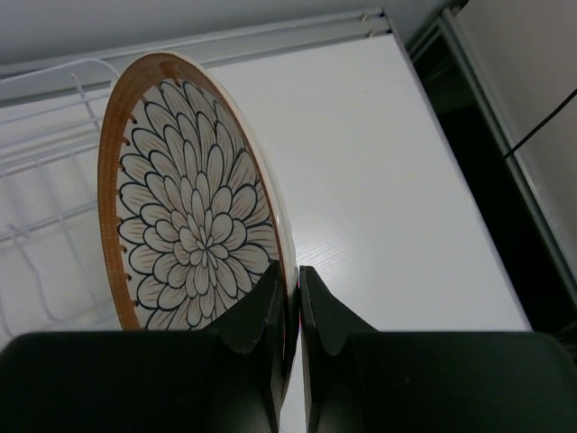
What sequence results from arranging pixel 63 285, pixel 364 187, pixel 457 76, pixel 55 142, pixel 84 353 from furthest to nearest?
1. pixel 457 76
2. pixel 364 187
3. pixel 55 142
4. pixel 63 285
5. pixel 84 353

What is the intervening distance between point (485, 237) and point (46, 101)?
567mm

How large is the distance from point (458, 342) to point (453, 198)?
0.507 meters

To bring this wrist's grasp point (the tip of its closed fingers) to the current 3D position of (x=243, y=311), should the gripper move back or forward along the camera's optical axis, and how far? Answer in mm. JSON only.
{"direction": "back", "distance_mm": 57}

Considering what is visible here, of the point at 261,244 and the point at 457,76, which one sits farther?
the point at 457,76

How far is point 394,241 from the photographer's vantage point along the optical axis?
0.452 m

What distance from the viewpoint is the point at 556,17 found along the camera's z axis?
1.704 ft

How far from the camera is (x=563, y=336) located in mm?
609

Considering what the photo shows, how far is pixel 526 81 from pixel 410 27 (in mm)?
238

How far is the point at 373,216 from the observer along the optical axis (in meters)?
0.451

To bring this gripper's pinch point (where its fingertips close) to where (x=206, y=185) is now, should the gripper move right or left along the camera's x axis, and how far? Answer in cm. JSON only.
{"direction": "left", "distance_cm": 4.5}

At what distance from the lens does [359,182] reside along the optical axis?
456mm

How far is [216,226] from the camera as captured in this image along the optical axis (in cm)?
19.3

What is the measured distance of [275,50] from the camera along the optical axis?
47.5 cm

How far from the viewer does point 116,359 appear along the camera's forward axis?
0.106 ft

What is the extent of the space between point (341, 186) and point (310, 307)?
36.2cm

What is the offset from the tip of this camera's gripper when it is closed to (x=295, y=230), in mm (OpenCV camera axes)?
(3, -10, 269)

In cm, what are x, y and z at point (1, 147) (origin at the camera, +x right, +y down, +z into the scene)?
(-29.6, -7.4, 35.4)

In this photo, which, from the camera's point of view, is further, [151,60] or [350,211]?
[350,211]

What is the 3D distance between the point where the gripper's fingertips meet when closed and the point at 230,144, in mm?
67

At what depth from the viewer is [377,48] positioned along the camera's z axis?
1.684ft

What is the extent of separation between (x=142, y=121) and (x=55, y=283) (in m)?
0.227

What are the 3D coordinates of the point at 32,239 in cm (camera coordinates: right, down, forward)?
(-25.8, 1.8, 34.4)

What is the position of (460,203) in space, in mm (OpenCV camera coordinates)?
(232, -24, 495)

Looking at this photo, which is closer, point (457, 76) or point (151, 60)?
point (151, 60)

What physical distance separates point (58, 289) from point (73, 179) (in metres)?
0.111

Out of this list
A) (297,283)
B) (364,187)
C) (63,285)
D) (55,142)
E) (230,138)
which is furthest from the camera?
(364,187)
